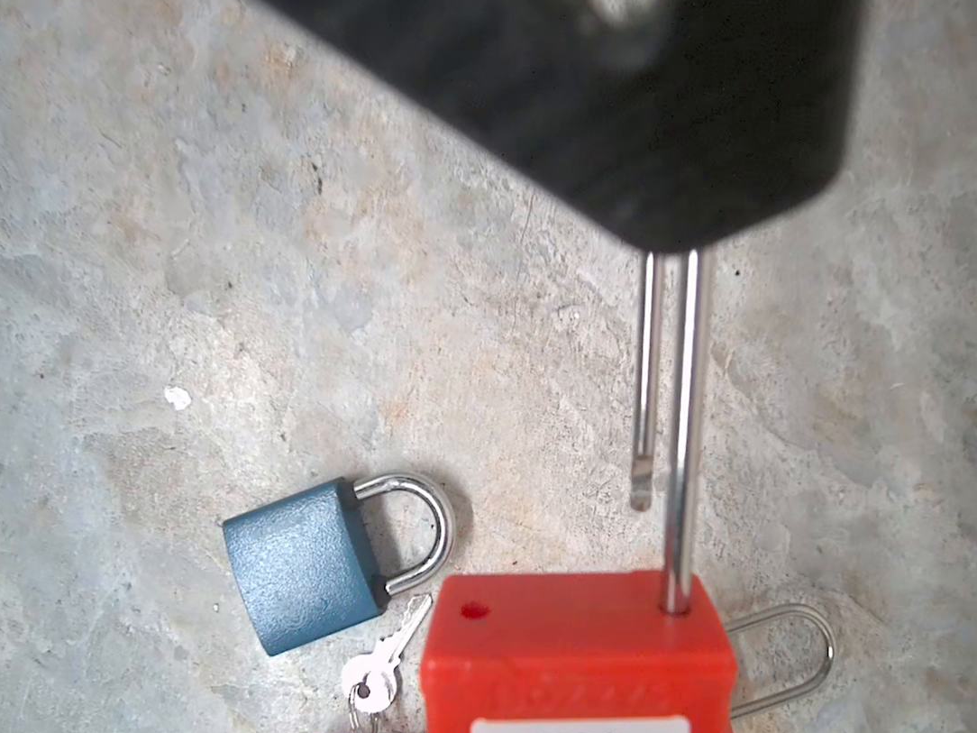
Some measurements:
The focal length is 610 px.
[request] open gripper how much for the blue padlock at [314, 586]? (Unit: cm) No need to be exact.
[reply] 4
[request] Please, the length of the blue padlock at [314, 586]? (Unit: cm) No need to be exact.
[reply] 7
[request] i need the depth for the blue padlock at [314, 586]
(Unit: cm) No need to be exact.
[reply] 19
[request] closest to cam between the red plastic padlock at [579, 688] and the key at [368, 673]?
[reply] red plastic padlock
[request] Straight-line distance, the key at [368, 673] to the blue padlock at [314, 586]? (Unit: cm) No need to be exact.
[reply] 4
